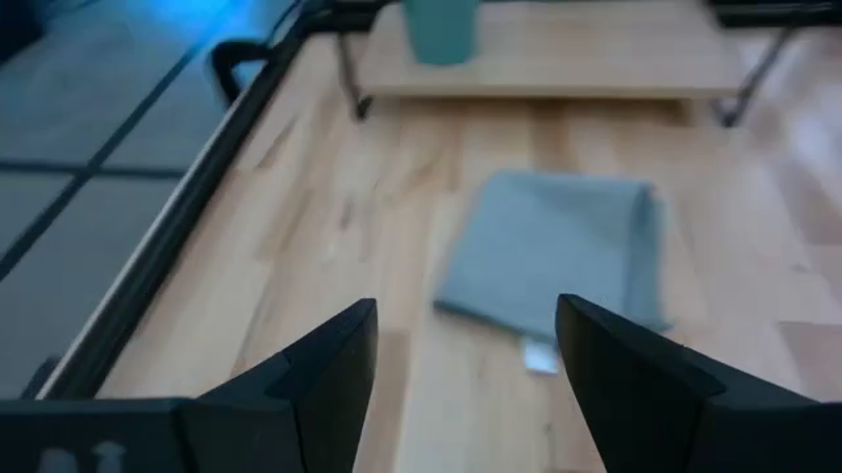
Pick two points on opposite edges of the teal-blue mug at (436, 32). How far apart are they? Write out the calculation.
True size ≈ 7.0 cm
Endpoints: (409, 32), (475, 32)
Apparent size = 475 - 409 = 66 px
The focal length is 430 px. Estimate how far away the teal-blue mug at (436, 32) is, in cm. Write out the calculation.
Depth = focal length × true size / apparent size = 430 × 7.0 / 66 = 45.6 cm
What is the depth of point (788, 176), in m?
0.395
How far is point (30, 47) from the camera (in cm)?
259.3
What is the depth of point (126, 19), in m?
2.763
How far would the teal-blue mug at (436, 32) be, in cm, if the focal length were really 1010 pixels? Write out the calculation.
Depth = focal length × true size / apparent size = 1010 × 7.0 / 66 = 107.1 cm
